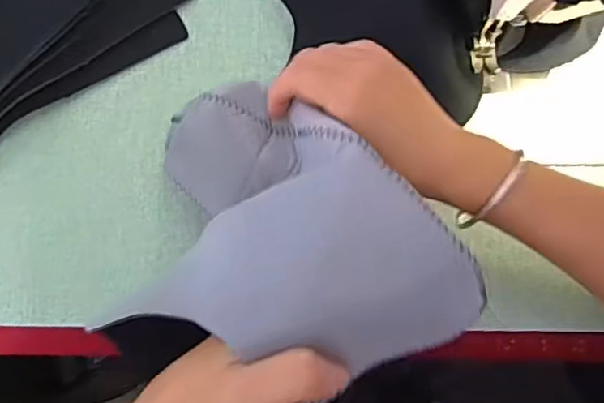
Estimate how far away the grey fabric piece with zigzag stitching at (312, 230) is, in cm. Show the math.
Edges: (109, 317), (480, 317)
Real span ≈ 20.0 cm
Span in pixels = 480 − 109 = 371 px
Focal length ≈ 580 px
Depth = focal length × real span ÷ span in pixels = 580 × 20.0 ÷ 371 = 31.3 cm
